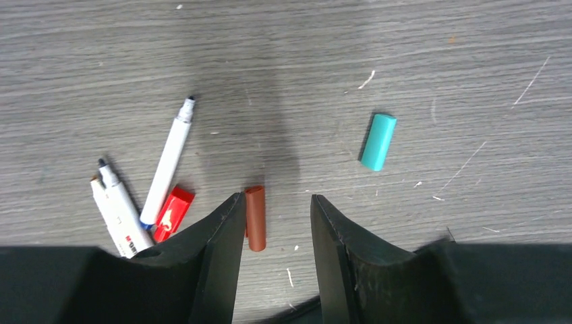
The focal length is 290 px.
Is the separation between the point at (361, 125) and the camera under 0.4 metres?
yes
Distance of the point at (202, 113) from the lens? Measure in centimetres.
15.8 centimetres
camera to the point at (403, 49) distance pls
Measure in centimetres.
15.1 centimetres
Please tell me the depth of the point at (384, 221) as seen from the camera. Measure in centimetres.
18.7 centimetres
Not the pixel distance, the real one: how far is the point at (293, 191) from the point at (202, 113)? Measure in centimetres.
6.9 centimetres
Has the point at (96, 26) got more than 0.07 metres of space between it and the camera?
yes
